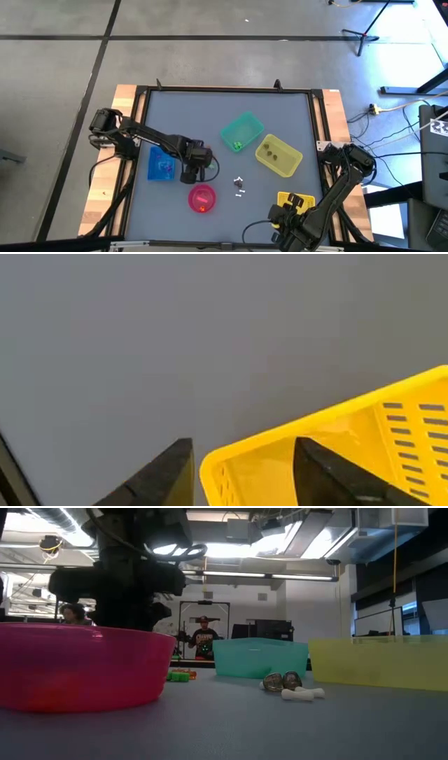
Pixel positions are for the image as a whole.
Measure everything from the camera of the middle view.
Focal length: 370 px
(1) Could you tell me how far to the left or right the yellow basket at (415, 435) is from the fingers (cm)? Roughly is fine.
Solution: right by 9cm
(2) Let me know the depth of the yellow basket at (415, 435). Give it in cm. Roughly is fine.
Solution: 18cm
